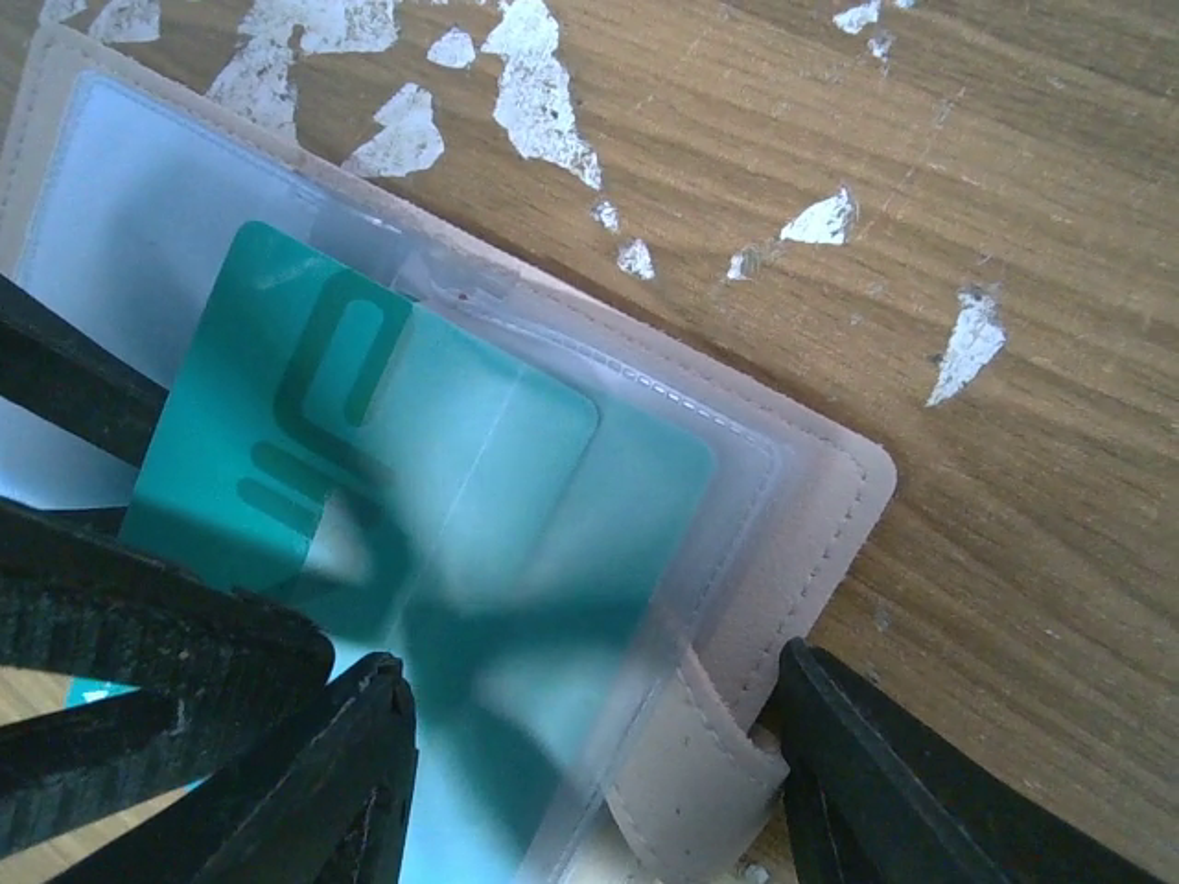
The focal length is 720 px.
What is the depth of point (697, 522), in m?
0.09
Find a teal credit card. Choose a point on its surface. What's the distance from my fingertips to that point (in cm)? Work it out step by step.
Where the fingertips would meet: at (595, 692), depth ≈ 9.6 cm
Teal credit card: at (472, 516), depth ≈ 9.5 cm
Forward = object depth - fingertip depth = 9.5 - 9.6 = -0.1 cm
Right of the fingertips ≈ -1.6 cm
Down from the fingertips ≈ -2.3 cm
Distance = sqrt(forward^2 + right^2 + down^2) = sqrt((-0.1)^2 + (-1.6)^2 + (-2.3)^2) = 2.8 cm
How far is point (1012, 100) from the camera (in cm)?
8.7
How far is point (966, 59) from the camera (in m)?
0.09
